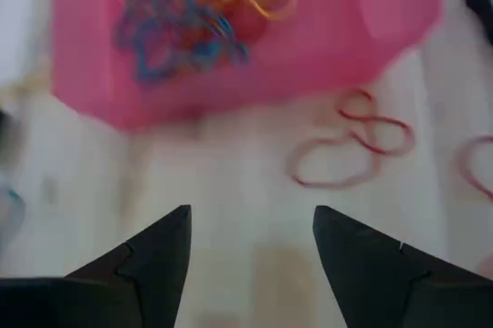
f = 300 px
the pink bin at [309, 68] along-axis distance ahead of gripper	13 centimeters
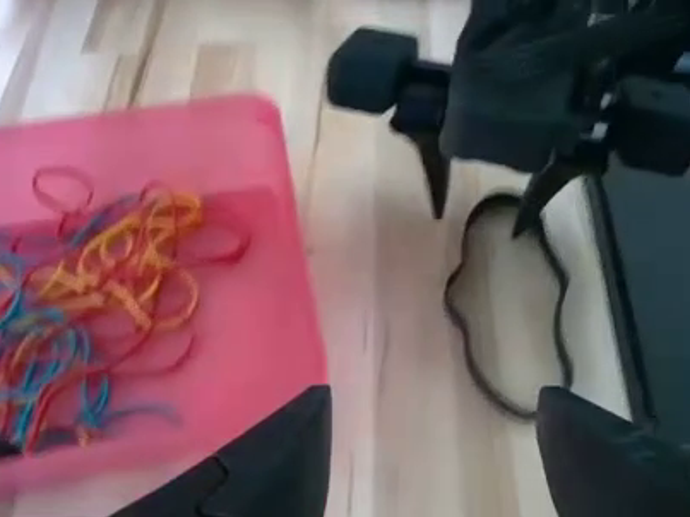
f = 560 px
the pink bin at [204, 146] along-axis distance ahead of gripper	25 centimeters
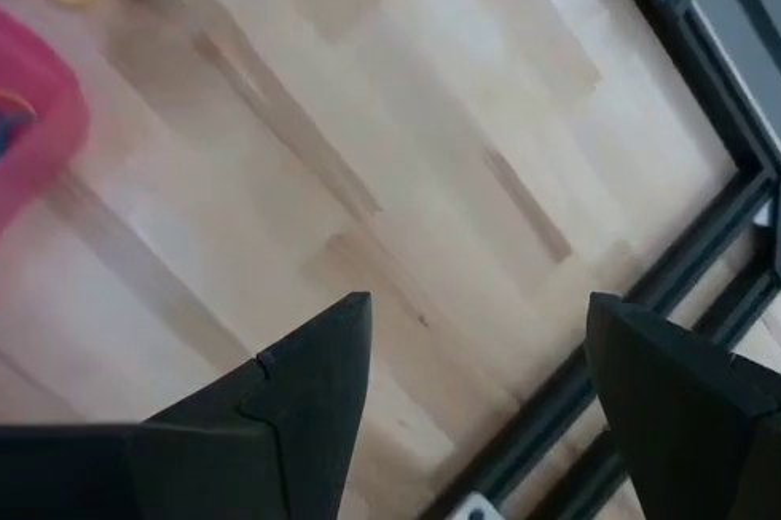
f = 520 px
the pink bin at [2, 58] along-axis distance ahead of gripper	14 centimeters
